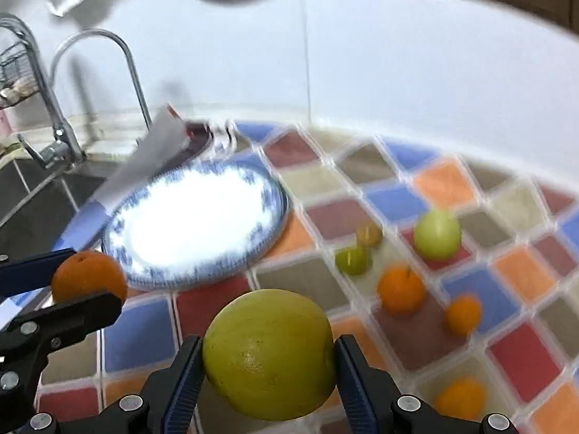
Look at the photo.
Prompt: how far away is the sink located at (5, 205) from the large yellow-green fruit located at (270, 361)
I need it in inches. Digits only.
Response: 30.0

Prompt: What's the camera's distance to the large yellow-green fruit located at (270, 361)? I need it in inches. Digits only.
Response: 3.6

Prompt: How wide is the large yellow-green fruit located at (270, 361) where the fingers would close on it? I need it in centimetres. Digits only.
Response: 4.3

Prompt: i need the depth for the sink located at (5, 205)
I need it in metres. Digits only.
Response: 0.540

